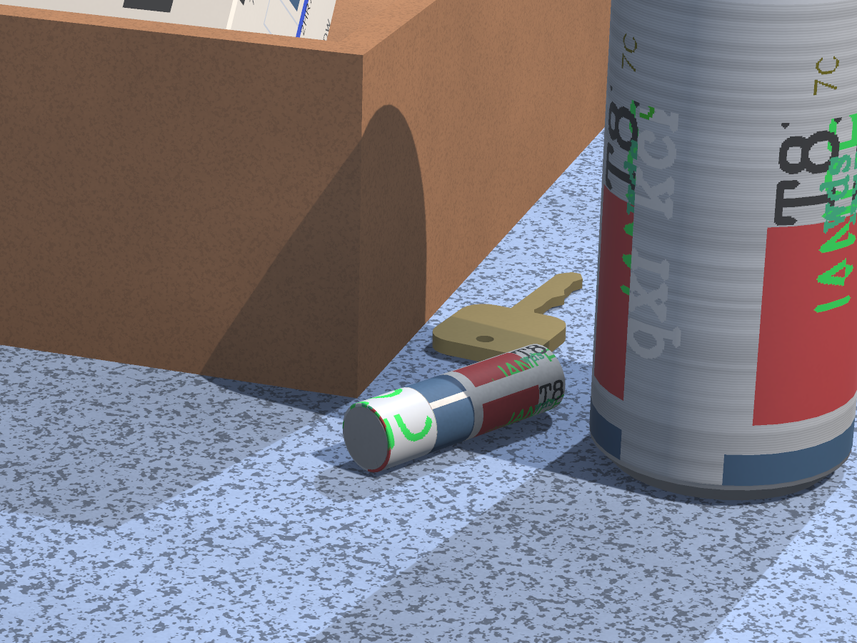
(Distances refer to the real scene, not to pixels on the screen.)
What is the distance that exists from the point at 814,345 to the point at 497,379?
0.07 meters

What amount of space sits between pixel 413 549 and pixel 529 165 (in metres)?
0.20

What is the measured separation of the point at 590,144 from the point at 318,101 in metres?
0.20

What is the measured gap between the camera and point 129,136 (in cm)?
56.2

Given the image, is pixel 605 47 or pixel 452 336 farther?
pixel 605 47

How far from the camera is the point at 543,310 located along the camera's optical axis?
2.013ft

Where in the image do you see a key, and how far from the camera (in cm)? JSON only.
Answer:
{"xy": [507, 324], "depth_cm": 59.9}

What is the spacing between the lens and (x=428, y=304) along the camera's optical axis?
23.95 inches

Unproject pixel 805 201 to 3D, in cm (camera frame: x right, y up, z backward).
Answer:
(7.0, 2.2, -49.8)

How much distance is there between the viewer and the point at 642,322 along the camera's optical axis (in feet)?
1.69

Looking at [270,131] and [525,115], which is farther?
[525,115]

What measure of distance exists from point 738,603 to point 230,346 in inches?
5.53

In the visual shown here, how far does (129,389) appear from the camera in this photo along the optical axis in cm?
56.8

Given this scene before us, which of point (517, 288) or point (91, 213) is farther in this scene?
point (517, 288)

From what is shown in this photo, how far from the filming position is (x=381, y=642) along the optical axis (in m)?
0.47

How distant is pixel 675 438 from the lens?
1.696ft

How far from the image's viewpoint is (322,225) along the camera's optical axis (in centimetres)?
55.5

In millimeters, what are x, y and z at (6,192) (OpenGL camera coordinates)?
(-91, 28, -576)
